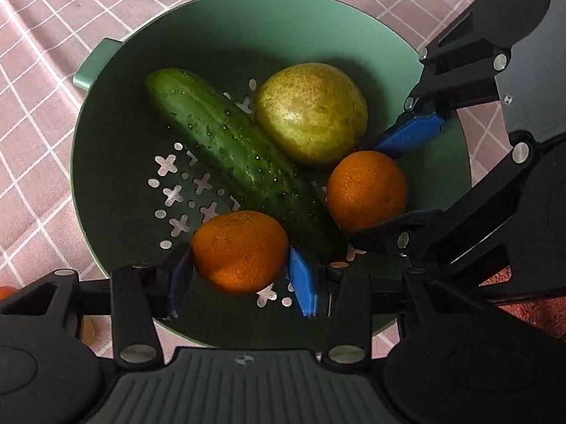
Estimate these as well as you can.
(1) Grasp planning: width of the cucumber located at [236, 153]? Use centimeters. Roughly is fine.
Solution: 3 cm.
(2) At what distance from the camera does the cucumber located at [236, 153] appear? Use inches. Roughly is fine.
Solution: 7 in.
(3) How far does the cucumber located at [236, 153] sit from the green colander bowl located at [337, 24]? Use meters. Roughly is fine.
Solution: 0.10 m.
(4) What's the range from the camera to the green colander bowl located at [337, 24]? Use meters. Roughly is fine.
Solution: 0.20 m.
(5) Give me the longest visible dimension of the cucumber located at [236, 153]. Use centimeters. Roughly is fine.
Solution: 15 cm.
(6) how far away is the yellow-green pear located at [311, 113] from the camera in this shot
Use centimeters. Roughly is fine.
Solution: 19 cm.
